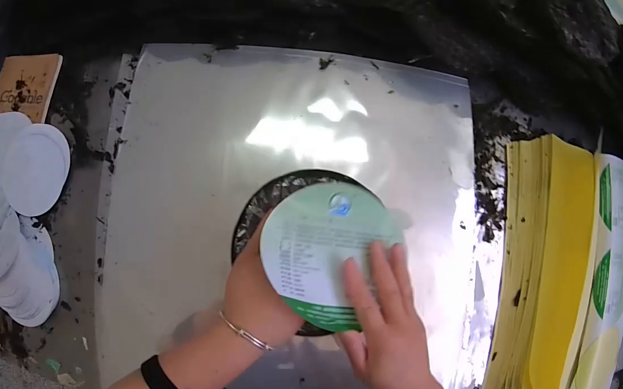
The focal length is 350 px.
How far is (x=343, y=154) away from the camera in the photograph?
447mm

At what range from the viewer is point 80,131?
41.5cm

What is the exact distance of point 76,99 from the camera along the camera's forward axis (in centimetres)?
41.9

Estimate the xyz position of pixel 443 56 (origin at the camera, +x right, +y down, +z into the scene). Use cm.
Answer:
(17.8, -18.0, 41.2)

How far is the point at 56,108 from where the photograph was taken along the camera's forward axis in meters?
0.415

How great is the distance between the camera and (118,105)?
0.421m

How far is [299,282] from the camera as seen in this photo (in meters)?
0.314

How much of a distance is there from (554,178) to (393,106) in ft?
0.994

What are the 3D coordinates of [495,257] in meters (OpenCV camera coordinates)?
(0.282, 0.097, 0.472)

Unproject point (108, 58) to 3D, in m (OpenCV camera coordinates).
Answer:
(-0.302, -0.203, 0.427)

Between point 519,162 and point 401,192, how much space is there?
227 millimetres

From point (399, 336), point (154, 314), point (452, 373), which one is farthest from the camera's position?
point (452, 373)

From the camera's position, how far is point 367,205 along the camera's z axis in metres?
0.360

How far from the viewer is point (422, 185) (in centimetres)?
45.9

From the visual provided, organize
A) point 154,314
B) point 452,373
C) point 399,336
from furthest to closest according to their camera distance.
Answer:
point 452,373 → point 154,314 → point 399,336

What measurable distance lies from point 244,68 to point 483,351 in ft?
1.799

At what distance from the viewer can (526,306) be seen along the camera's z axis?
0.454 m

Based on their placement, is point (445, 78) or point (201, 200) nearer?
point (201, 200)

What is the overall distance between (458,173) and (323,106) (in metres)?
0.215

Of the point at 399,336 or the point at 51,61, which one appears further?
the point at 51,61

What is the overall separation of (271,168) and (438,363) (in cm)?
36.3

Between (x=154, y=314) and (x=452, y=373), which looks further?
(x=452, y=373)

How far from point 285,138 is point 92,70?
317 millimetres
